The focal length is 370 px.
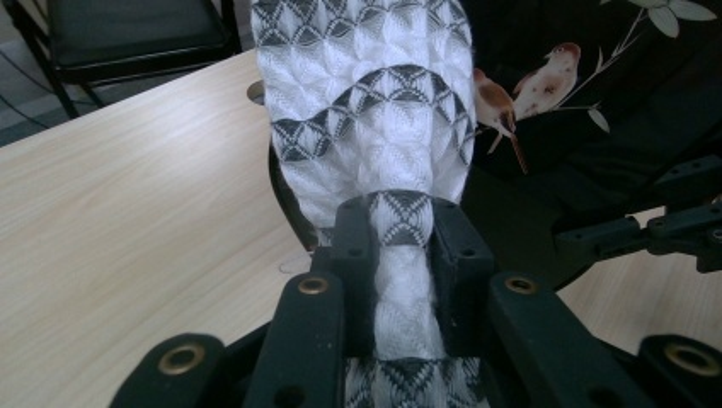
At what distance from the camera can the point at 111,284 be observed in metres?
0.259

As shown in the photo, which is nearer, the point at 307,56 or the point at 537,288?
the point at 537,288

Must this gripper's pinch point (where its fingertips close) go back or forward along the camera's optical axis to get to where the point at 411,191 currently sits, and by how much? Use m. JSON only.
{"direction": "back", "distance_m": 0.026}

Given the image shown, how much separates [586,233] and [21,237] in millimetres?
384

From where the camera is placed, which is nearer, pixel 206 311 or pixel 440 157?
pixel 440 157

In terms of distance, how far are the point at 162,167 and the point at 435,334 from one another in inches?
12.65

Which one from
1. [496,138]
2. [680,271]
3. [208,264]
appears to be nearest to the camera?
[496,138]

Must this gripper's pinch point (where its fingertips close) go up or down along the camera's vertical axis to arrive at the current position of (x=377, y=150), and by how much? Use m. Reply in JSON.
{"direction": "up", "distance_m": 0.021}

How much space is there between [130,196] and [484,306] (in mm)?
319

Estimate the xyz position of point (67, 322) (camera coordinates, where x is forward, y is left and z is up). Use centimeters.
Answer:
(24.1, 19.3, -7.8)

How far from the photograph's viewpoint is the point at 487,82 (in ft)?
0.513

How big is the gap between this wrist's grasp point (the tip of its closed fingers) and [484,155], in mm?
90

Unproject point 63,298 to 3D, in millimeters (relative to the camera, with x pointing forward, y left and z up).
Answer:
(250, 203, -64)

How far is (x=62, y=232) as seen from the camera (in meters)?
0.280

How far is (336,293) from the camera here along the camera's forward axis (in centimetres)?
6.5

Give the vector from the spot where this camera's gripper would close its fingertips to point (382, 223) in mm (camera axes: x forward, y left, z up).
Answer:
(-29, 5, 3)

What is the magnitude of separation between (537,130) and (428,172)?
104 millimetres

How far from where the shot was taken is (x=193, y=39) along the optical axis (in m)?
0.894

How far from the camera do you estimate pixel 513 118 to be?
16.4 centimetres

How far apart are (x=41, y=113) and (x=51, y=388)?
1403 mm

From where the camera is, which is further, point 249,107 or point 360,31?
point 249,107

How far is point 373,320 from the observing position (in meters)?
0.078

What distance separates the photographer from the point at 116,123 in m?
0.357

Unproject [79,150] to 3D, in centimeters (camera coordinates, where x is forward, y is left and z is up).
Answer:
(33.2, 25.5, 4.9)

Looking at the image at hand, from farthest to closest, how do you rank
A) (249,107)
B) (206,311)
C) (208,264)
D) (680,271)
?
(249,107), (680,271), (208,264), (206,311)

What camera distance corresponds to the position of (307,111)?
103 mm

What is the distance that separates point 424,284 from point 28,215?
1.121 ft
